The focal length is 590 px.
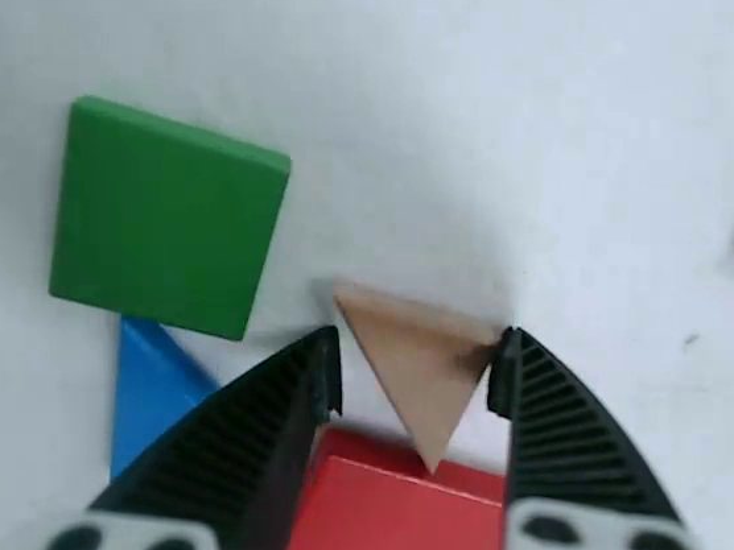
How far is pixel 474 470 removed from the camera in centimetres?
15.3

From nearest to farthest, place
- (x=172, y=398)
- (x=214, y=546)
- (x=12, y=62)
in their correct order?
1. (x=214, y=546)
2. (x=12, y=62)
3. (x=172, y=398)

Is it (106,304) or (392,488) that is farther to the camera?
(392,488)

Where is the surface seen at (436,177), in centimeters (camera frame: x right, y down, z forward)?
(1.4, -1.9, 11.6)

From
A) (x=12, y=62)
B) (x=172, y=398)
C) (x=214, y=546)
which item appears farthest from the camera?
(x=172, y=398)

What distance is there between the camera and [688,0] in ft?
0.348

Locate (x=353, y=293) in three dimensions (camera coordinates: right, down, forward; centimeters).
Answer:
(-0.3, 0.4, 12.4)

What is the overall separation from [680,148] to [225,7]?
90 millimetres

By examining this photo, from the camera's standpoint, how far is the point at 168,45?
103 millimetres

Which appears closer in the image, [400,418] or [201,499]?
[201,499]

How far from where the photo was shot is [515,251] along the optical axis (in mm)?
125

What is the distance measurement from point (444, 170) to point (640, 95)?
40mm

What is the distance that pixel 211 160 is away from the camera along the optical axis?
10.8 cm

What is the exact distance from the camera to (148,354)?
0.401 feet

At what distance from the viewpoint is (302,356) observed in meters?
0.117

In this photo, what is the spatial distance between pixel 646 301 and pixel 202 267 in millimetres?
95

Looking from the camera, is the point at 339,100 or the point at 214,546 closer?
the point at 214,546

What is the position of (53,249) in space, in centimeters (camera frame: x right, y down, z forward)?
(-6.0, -0.5, 11.4)

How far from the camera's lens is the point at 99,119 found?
10.3cm

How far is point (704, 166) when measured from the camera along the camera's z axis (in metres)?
0.120

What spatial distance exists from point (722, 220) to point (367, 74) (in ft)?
0.266

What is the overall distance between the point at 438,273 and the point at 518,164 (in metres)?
0.027
